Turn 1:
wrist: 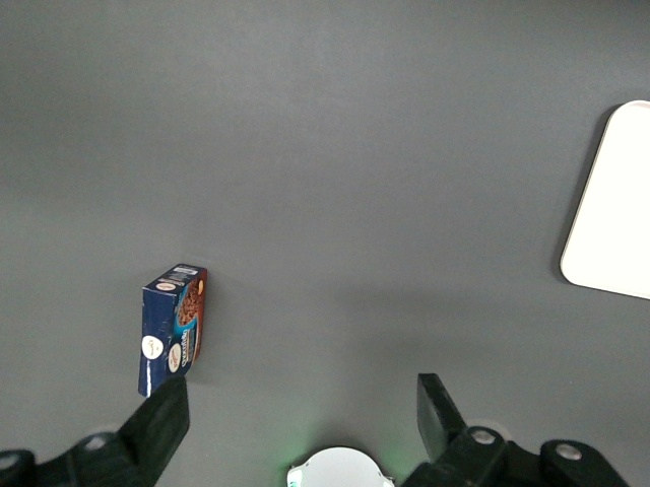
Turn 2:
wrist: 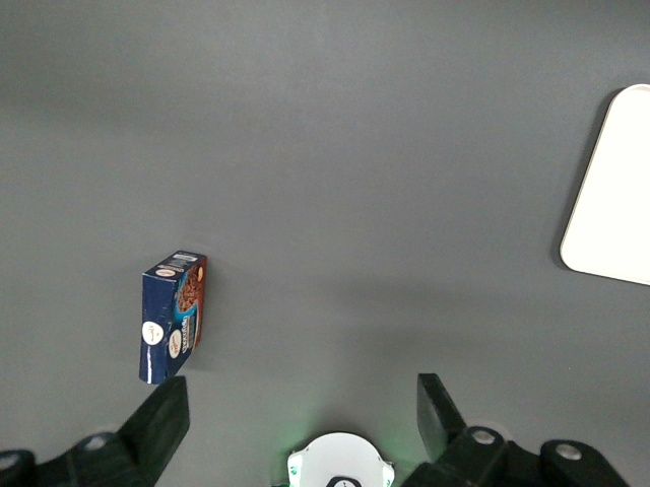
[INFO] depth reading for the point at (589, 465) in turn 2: 9 cm
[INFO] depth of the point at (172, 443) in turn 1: 13 cm
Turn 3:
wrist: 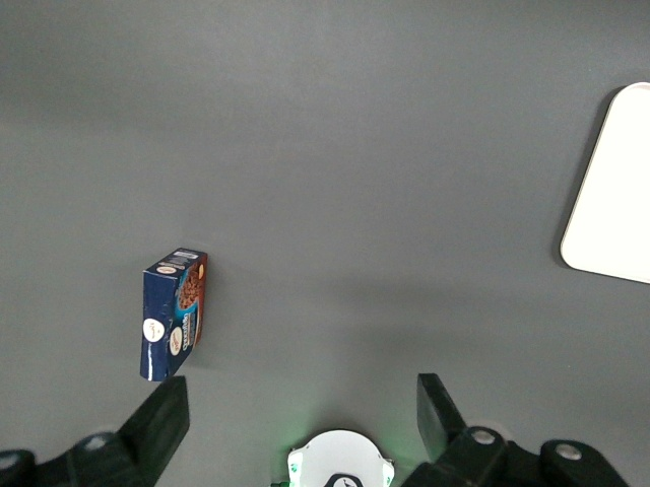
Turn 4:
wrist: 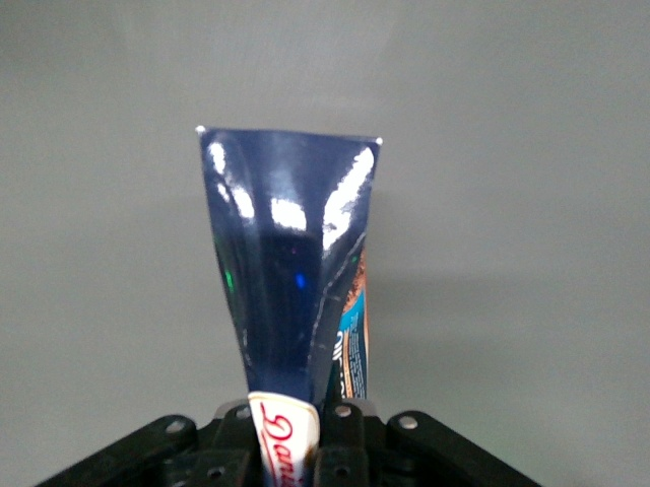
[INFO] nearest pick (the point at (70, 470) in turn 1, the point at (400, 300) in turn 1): the point at (70, 470) in turn 1
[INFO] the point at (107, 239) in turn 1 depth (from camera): 55 cm
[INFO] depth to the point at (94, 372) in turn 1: 61 cm
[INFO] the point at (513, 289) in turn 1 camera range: 57 cm
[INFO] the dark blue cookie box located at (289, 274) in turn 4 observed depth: 10 cm
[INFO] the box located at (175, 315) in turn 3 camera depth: 53 cm
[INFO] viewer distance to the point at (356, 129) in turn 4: 31 cm
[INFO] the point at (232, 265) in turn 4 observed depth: 10 cm
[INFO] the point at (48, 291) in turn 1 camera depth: 57 cm
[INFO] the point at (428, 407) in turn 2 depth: 13 cm
